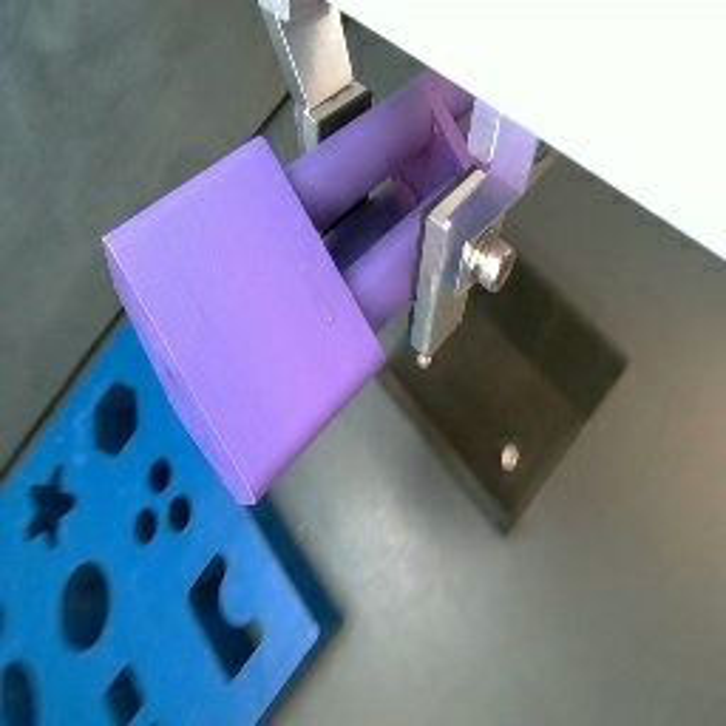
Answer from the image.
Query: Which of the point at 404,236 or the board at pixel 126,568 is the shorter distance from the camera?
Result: point at 404,236
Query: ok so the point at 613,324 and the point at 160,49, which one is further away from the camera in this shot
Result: point at 160,49
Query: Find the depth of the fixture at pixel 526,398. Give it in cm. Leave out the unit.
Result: 29.2
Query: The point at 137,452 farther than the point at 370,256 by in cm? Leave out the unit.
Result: 18.4
